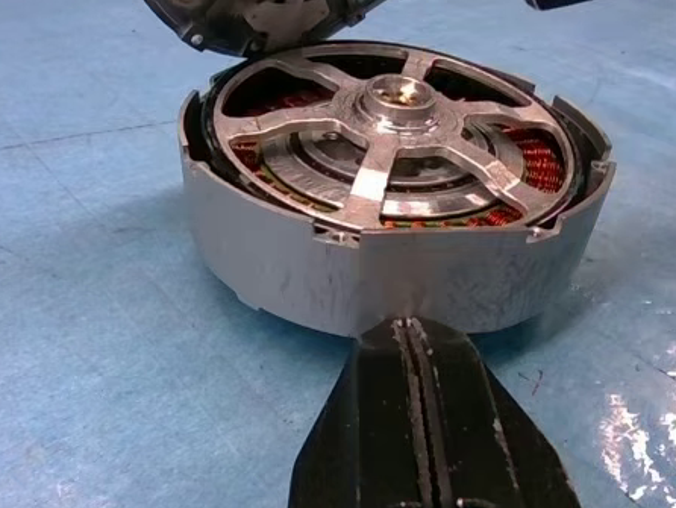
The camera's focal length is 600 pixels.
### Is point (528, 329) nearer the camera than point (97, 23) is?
Yes.

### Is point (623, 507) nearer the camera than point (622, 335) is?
Yes.

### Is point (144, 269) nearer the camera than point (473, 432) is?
No.

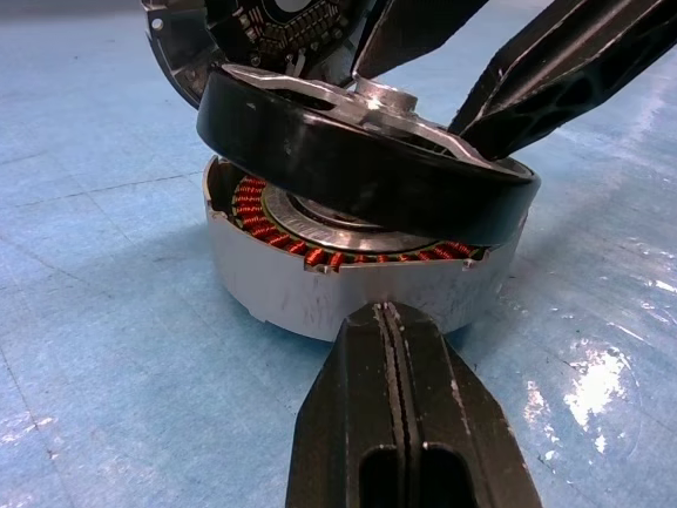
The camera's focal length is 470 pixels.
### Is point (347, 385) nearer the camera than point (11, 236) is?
Yes.

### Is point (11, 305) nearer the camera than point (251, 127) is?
No.

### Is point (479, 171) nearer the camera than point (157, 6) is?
Yes.

